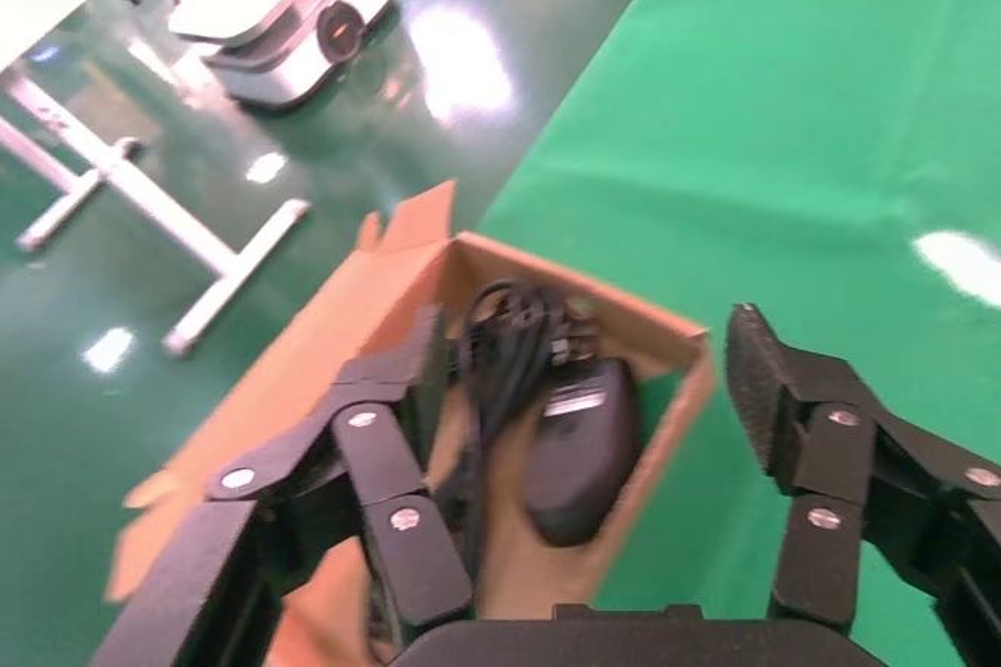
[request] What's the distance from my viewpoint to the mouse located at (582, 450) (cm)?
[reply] 33.3
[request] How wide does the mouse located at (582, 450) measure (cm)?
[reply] 5.3
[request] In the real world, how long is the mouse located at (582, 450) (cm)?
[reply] 10.1
